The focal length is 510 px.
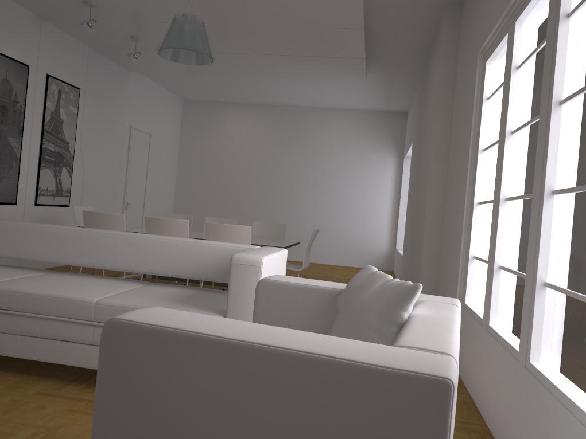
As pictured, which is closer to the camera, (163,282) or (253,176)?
(163,282)

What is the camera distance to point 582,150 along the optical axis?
2.00 metres

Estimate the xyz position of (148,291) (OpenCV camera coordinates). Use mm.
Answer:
(-906, 454, 3197)

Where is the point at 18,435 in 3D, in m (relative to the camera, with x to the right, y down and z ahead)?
(-1.23, 0.97, 2.29)

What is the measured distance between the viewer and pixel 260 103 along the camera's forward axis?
1153 cm

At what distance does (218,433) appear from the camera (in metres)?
1.06

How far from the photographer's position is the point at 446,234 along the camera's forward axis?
5065 mm

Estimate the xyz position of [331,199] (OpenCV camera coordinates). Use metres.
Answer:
(0.86, -0.46, 11.38)

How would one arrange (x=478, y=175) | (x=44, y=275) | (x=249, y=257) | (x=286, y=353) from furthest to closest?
(x=478, y=175), (x=44, y=275), (x=249, y=257), (x=286, y=353)

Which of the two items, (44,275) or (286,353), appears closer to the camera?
(286,353)

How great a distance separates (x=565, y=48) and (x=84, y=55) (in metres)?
7.07

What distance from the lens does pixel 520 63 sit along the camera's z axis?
3.04m

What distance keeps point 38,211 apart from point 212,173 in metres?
5.26

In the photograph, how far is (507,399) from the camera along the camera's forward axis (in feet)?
8.43

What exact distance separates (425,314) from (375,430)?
592 millimetres

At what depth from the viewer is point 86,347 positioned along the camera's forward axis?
2884 mm

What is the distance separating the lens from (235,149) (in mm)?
11718

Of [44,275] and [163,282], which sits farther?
[163,282]

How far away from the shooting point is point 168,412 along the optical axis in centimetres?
110

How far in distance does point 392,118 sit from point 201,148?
4432 mm

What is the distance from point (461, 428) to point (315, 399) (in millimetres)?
2177

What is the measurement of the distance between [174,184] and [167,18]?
240 inches

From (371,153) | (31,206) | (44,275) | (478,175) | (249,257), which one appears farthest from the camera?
(371,153)
